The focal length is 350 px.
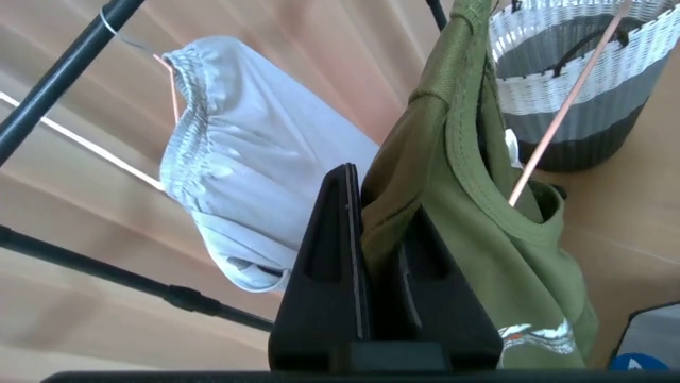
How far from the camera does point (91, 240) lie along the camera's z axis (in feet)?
2.134

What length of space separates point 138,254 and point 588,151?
1299 millimetres

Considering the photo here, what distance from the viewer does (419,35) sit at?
1049 millimetres

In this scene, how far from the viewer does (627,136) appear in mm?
1135

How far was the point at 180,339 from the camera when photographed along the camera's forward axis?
2.761 feet

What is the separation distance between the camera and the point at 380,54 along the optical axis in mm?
979

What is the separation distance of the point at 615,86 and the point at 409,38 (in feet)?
1.841

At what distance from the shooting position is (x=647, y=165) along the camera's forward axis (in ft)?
3.515

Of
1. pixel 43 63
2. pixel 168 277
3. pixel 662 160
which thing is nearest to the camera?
pixel 43 63

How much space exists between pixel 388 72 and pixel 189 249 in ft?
2.375

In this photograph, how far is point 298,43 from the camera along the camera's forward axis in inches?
31.79

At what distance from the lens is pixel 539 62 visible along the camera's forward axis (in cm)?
109.3

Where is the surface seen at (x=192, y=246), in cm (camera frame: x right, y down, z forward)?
(-32.7, 13.0, 79.4)

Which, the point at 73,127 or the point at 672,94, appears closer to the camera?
the point at 73,127

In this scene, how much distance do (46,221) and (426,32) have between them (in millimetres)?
1061

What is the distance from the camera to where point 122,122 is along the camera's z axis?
63.3 centimetres

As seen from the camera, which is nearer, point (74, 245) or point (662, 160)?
point (74, 245)

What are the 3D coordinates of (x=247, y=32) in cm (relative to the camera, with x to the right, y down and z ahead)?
(-18.5, -33.1, 72.8)

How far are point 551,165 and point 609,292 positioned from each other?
1.406 feet

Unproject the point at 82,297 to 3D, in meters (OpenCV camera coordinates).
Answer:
(-0.490, 0.209, 0.667)

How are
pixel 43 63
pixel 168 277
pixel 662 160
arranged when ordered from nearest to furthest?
pixel 43 63 < pixel 168 277 < pixel 662 160

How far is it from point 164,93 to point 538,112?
984 millimetres

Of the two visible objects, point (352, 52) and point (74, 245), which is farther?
point (352, 52)
